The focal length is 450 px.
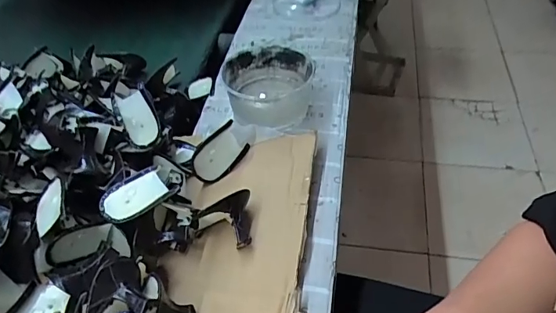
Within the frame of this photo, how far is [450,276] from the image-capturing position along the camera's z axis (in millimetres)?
1453

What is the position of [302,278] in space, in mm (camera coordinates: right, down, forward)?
(23, 113, 418)

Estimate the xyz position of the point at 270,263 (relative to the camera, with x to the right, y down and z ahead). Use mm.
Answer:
(-7, 101, 426)

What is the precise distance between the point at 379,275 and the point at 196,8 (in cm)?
102.1

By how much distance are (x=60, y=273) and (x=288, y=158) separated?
0.260 metres

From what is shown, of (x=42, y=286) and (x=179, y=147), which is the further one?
(x=179, y=147)

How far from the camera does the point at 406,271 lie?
1445 mm

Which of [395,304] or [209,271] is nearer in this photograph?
[209,271]

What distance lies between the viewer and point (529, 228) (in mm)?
367

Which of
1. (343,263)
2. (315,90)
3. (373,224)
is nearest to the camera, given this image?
(315,90)

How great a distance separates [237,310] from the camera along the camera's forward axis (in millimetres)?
397

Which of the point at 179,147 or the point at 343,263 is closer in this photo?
the point at 179,147

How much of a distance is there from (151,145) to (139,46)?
0.382 meters

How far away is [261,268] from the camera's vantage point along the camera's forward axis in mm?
424

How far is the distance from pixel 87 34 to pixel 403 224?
1.381 meters

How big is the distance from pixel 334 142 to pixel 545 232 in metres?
0.264

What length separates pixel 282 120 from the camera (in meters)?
0.568

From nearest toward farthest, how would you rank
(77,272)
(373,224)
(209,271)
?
(77,272) < (209,271) < (373,224)

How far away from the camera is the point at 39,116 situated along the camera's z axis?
1.623 ft

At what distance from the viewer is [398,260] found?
1432 mm

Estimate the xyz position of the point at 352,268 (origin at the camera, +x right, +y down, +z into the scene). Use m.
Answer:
(0.235, 0.353, 1.409)

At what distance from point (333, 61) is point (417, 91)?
1.800 meters

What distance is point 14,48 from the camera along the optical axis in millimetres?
686
